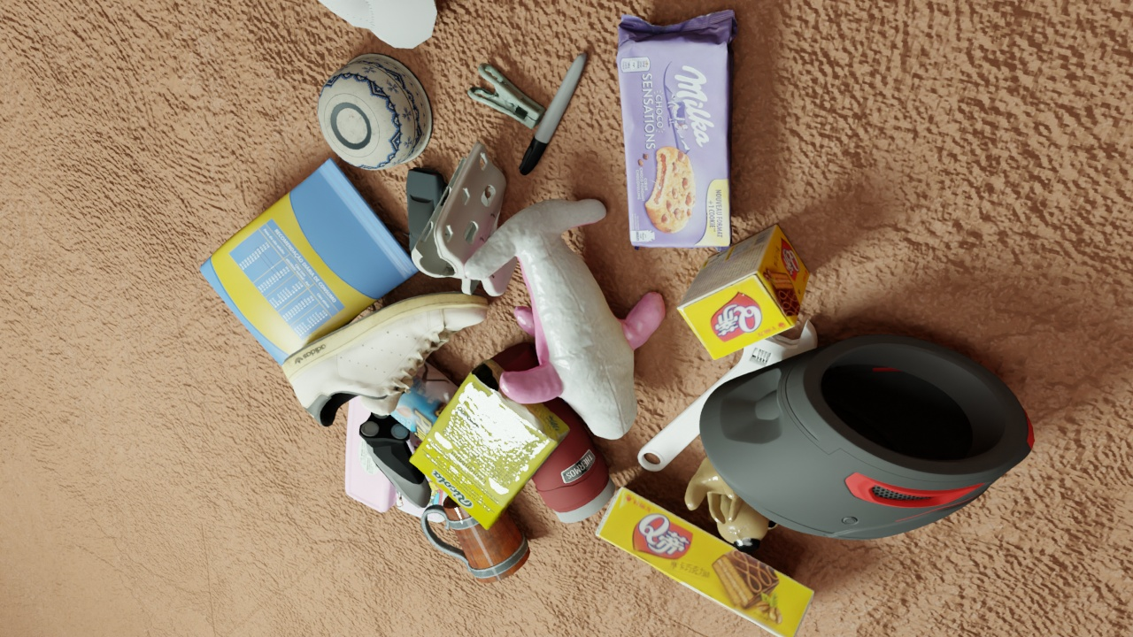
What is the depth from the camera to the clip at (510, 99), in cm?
77.2
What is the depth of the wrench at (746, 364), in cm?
85.1
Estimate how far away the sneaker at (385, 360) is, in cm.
89.1
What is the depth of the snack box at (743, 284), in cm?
72.7
